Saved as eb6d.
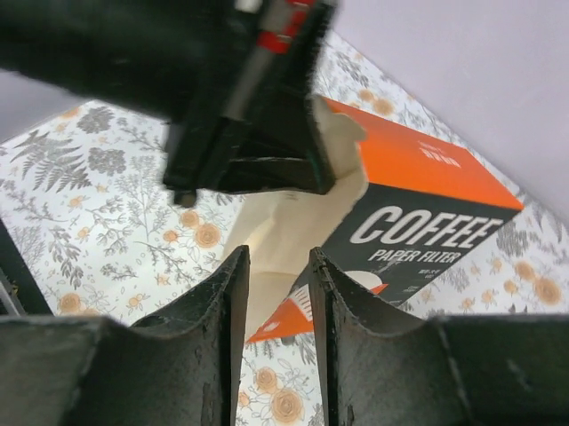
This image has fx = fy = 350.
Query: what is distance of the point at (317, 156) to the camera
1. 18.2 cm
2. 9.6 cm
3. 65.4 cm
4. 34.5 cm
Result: 1. 18.2 cm
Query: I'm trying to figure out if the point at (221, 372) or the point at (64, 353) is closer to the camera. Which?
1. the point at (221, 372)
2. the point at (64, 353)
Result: 2. the point at (64, 353)
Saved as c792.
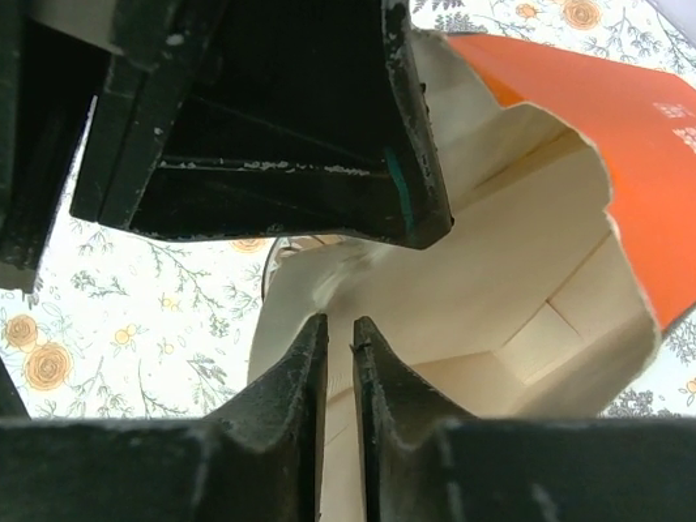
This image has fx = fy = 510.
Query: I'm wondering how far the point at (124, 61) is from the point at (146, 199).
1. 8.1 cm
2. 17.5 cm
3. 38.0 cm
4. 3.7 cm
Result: 4. 3.7 cm
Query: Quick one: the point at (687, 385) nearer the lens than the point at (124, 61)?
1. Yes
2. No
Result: 2. No
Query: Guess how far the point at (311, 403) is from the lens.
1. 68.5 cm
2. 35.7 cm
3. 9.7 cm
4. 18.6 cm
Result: 3. 9.7 cm
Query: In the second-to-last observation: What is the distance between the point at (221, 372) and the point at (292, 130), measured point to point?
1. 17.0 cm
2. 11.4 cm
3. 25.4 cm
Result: 2. 11.4 cm
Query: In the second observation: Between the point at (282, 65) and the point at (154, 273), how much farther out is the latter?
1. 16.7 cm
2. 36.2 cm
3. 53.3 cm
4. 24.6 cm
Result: 2. 36.2 cm
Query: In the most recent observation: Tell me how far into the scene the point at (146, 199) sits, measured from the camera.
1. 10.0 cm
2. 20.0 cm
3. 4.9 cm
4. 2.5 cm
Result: 1. 10.0 cm
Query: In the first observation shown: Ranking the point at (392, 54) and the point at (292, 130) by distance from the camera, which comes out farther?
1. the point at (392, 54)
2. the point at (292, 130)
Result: 1. the point at (392, 54)
